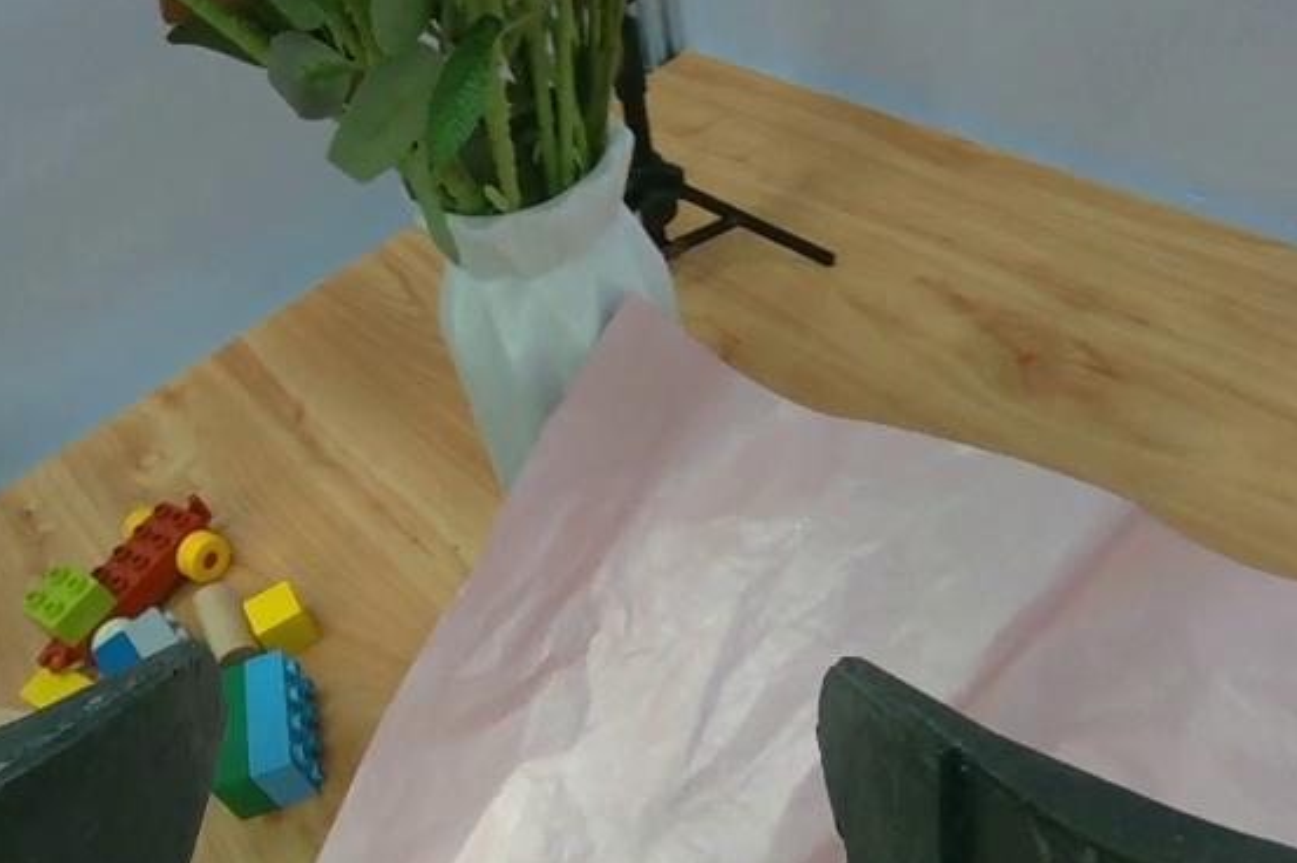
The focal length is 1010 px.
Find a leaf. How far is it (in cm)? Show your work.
Pixel: (383, 118)
Opposite edges: (352, 178), (423, 48)
Apparent size = sqrt((423 - 352)^2 + (178 - 48)^2) = 148 px
True size: about 3.2 cm
Distance from the camera = focal length * true size / apparent size = 1010 * 3.2 / 148 = 21.8 cm
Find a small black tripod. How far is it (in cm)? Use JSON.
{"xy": [653, 188], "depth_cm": 59.1}
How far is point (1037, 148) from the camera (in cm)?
63.2
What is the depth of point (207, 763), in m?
0.144
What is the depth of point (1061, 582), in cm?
33.2
